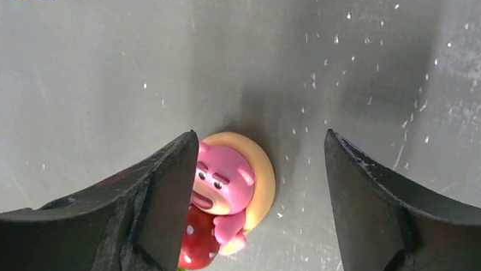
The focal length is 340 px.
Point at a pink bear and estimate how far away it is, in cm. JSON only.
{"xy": [224, 176], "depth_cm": 15.6}
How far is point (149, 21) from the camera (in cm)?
19.4
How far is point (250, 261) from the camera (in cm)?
20.7
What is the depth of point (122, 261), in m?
0.069
